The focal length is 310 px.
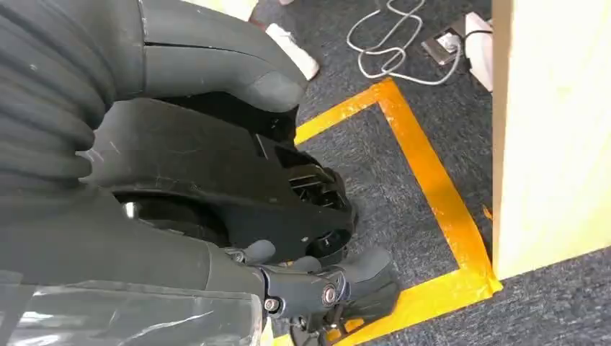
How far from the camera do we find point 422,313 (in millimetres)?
595

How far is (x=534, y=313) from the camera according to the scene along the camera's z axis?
1.732ft

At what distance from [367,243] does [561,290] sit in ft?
1.146

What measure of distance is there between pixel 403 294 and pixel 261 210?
1.650 ft

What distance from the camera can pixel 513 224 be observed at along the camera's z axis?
1.102ft

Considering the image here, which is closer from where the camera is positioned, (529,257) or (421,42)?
(529,257)

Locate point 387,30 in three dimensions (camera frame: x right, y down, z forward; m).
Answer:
(0.256, -0.450, 0.966)

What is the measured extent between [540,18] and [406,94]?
0.735 meters

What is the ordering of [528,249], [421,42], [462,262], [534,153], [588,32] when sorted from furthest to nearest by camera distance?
[421,42]
[462,262]
[528,249]
[534,153]
[588,32]

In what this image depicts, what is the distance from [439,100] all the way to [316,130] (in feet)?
1.093

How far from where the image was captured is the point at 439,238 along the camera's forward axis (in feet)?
2.109

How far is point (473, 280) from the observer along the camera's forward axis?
23.08 inches

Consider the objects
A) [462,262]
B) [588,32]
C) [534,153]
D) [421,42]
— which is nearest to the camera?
[588,32]

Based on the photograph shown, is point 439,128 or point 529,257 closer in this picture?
point 529,257

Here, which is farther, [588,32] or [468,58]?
[468,58]

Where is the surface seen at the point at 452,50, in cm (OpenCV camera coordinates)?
(39.7, -33.6, 83.6)

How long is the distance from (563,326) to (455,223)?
229 mm

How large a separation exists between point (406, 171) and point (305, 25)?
2.358ft

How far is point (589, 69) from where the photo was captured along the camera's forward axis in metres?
0.163

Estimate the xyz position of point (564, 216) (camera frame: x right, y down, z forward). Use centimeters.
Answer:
(29.4, 4.7, 35.1)

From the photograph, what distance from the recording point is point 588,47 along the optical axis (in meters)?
0.151

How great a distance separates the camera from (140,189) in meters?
0.174

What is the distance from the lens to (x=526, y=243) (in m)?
0.405
